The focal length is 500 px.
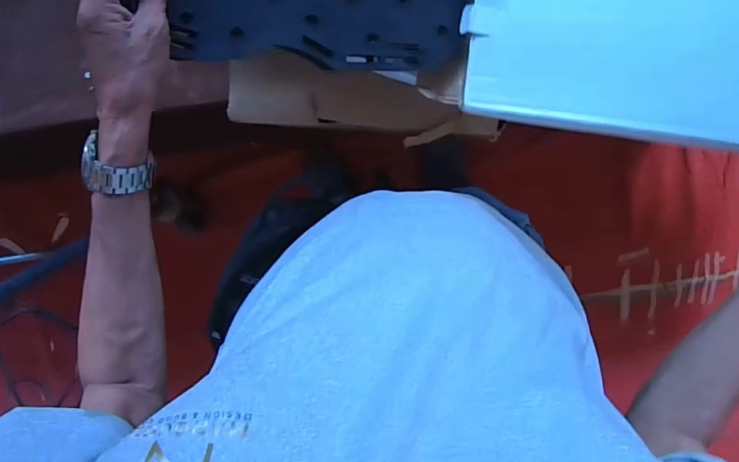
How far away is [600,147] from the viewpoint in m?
1.370

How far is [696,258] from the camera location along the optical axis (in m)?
1.495

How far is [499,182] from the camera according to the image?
141.0cm

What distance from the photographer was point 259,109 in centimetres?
47.7

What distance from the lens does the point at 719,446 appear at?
5.605 ft

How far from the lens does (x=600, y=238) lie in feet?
4.872

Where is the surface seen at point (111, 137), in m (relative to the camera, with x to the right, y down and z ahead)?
(-0.192, -0.063, 0.323)

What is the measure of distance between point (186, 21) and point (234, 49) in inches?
1.94

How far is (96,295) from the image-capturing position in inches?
14.22

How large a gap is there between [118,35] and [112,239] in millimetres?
156

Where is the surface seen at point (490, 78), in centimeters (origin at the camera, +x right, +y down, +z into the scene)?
(9.8, -12.4, 38.3)

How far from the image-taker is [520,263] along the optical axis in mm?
375

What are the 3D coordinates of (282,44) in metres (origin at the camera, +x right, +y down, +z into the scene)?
(-0.076, -0.154, 0.391)

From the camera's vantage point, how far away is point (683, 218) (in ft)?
4.749
